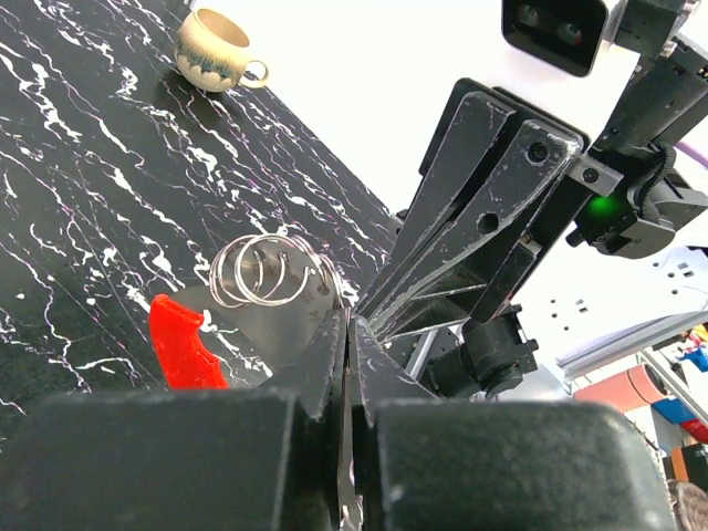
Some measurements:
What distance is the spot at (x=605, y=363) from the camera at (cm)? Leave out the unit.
78.7
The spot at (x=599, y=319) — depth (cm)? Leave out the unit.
46.2
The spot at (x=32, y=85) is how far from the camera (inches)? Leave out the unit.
18.1
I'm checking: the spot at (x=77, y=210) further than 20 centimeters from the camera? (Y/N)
Y.
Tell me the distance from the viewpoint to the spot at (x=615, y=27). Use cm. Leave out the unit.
15.0
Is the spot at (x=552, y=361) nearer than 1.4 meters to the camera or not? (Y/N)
Y.
